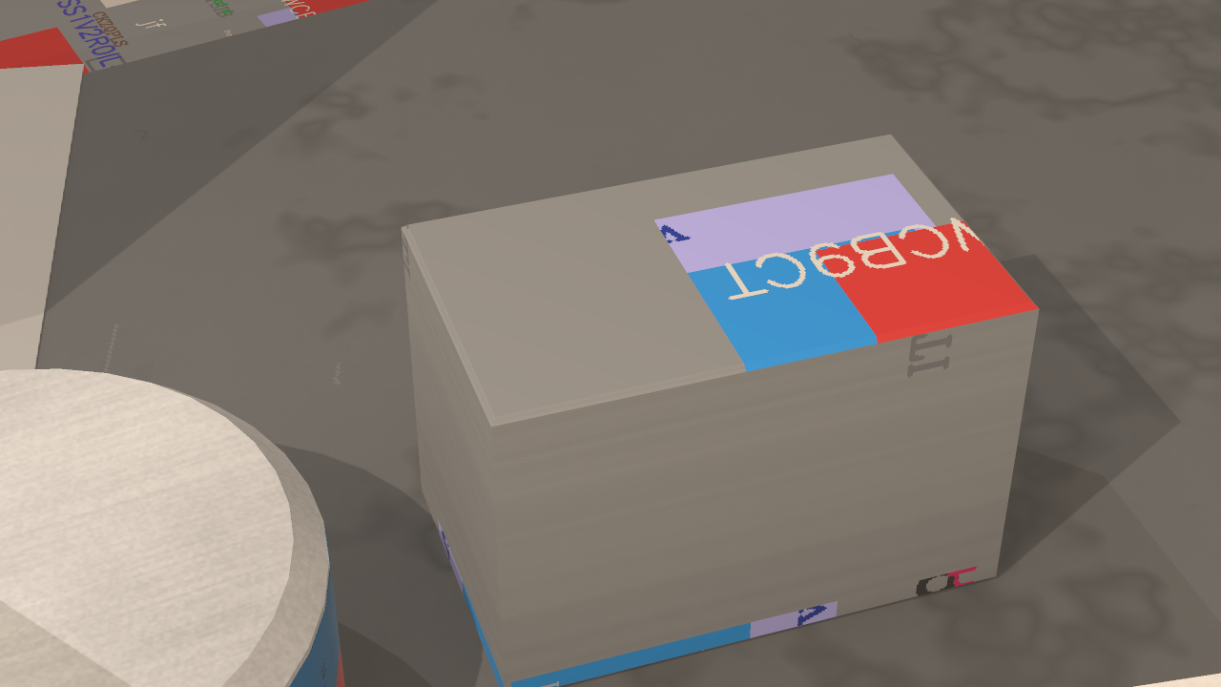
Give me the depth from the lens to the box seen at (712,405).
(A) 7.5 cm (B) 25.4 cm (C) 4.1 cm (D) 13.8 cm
B
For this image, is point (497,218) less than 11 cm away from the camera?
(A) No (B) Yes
A
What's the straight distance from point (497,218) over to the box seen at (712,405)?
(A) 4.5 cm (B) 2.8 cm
A
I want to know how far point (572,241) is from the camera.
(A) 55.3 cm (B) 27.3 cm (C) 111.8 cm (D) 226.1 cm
B
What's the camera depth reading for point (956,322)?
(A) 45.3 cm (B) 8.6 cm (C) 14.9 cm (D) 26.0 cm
D
